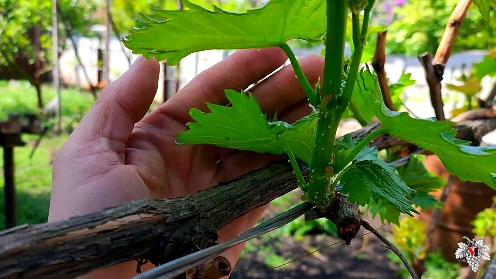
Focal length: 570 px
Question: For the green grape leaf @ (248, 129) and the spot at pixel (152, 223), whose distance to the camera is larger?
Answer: The green grape leaf @ (248, 129), by depth.

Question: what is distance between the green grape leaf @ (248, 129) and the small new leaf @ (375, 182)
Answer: Close to 7.6 cm.

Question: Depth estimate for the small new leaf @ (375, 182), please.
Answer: 31.2 cm, roughly.

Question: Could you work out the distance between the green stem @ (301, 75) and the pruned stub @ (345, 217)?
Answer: I get 8.1 cm.

